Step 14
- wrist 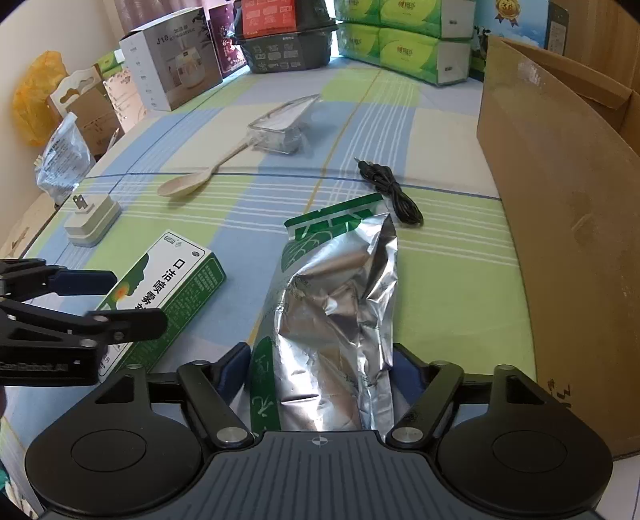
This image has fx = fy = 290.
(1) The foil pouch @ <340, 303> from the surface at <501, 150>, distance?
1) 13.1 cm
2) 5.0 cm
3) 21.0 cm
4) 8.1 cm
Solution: 3
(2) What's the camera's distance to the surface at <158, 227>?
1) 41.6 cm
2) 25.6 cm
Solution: 2
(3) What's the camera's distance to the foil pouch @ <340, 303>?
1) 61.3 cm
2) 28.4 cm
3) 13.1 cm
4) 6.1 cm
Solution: 3
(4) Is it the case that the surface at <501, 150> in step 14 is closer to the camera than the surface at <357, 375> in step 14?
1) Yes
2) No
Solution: 2
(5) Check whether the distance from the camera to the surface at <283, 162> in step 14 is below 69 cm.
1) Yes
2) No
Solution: 1
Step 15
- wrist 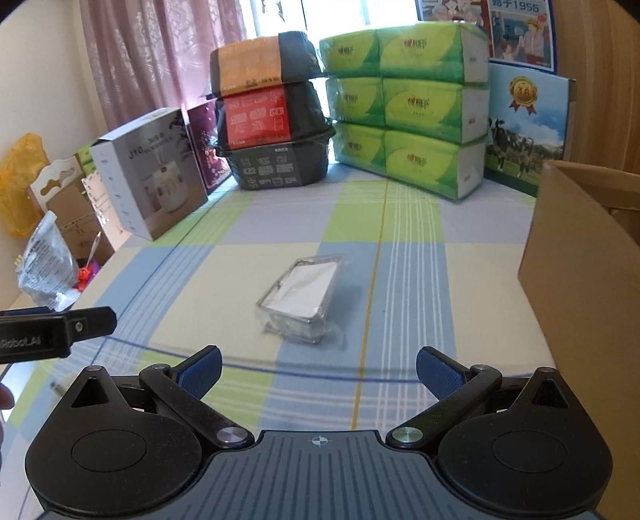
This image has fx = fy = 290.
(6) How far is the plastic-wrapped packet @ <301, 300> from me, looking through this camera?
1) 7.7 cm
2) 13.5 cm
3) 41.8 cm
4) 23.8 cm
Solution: 4
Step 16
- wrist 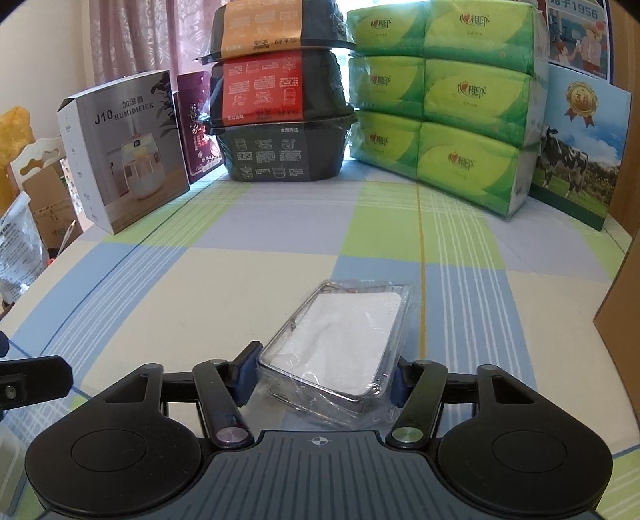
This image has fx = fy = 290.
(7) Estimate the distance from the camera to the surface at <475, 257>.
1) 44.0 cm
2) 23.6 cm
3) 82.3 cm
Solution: 2
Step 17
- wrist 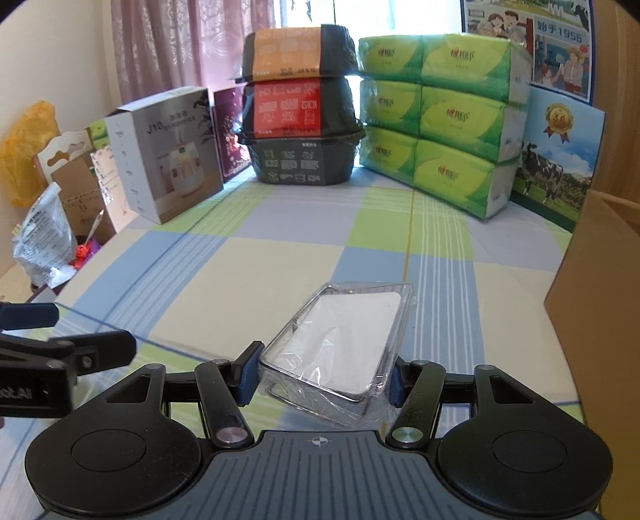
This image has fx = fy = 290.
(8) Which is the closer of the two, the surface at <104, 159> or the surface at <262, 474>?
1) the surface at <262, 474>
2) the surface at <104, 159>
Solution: 1
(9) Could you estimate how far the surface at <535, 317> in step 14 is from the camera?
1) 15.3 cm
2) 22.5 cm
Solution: 1
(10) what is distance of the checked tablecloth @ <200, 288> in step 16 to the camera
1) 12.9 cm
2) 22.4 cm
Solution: 2
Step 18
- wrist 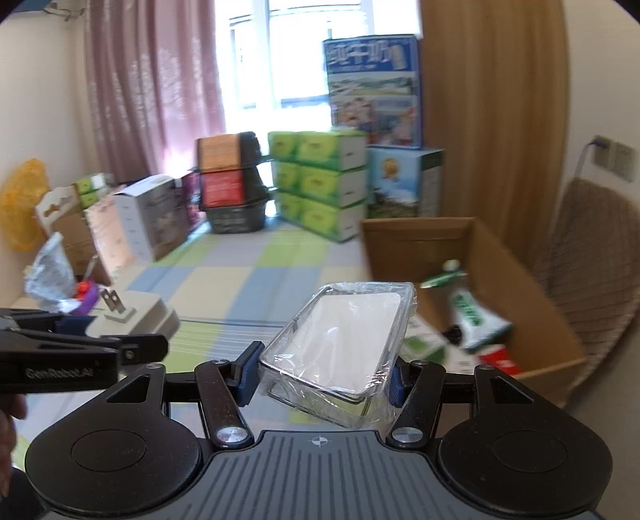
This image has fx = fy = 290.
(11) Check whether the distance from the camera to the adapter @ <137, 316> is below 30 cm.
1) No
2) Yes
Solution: 2
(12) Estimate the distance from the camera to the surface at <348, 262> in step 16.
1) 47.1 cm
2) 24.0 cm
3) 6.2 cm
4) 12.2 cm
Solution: 2
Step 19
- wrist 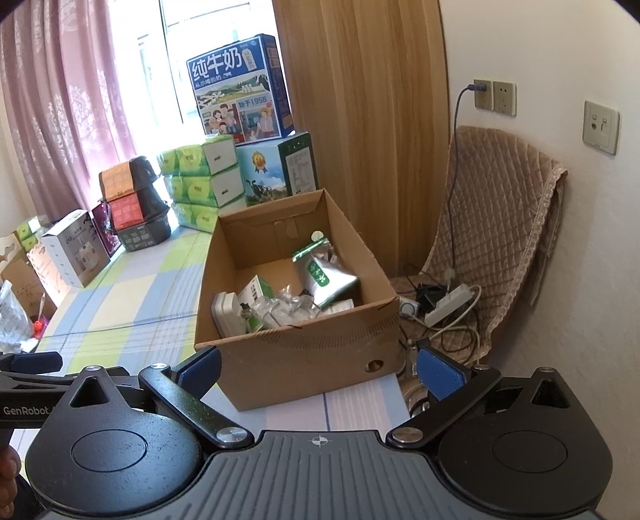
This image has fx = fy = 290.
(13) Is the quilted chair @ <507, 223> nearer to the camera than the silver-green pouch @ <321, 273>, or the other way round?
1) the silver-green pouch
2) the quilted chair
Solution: 1
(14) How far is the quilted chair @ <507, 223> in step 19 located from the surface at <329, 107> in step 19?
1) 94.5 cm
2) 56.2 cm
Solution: 2
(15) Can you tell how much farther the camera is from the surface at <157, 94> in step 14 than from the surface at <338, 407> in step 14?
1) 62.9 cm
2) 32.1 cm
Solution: 2
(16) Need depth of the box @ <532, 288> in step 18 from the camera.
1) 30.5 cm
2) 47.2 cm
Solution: 1
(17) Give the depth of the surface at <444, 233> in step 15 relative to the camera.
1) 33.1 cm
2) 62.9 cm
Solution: 1
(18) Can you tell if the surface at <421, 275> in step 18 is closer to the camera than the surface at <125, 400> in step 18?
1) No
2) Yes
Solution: 1
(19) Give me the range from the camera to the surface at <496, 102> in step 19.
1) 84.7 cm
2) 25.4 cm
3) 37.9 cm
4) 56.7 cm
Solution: 4
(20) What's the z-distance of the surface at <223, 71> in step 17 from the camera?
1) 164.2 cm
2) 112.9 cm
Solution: 2
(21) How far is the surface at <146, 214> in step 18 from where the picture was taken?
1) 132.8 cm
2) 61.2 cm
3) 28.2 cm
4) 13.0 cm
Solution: 2
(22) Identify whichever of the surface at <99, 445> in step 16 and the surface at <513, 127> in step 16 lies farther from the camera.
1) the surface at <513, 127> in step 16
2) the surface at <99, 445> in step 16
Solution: 1
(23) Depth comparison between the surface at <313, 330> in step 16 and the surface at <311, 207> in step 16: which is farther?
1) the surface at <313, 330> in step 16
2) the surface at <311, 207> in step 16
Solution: 2
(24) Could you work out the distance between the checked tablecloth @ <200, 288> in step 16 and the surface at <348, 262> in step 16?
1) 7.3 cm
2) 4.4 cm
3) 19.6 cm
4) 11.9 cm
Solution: 4
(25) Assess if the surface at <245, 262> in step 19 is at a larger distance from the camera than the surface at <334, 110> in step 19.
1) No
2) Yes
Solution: 1
